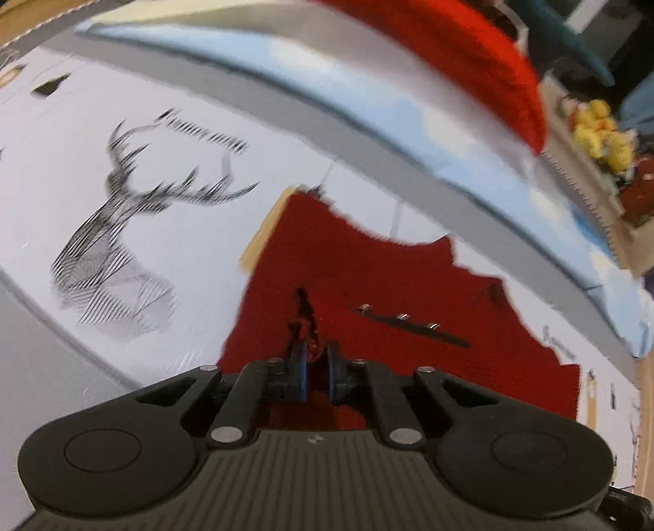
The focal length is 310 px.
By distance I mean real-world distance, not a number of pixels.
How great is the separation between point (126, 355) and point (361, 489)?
20.6 cm

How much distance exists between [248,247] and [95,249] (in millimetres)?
139

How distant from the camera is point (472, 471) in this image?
45 mm

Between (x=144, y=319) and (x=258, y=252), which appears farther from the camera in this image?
(x=258, y=252)

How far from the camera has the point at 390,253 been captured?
28.5 cm

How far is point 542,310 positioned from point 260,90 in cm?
55.4

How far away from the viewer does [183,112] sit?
0.310 meters

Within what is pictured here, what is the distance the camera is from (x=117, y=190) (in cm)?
23.7

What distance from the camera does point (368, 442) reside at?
0.191ft

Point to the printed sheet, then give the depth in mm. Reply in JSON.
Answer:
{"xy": [82, 184], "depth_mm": 224}

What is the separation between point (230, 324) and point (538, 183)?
697 mm

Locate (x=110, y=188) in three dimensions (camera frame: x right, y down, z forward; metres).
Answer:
(-0.202, -0.081, 0.235)

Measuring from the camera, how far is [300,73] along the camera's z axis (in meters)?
0.405

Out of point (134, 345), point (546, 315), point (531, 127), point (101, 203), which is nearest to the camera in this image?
point (134, 345)

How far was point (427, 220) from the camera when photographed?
1.231ft

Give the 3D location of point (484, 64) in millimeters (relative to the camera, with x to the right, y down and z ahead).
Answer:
(295, -372, 388)

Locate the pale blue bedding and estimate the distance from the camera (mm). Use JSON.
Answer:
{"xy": [368, 102], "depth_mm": 433}

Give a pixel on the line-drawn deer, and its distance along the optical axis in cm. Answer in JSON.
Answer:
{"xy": [119, 245], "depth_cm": 21.7}

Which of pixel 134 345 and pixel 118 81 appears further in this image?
pixel 118 81

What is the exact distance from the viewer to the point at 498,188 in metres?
0.478
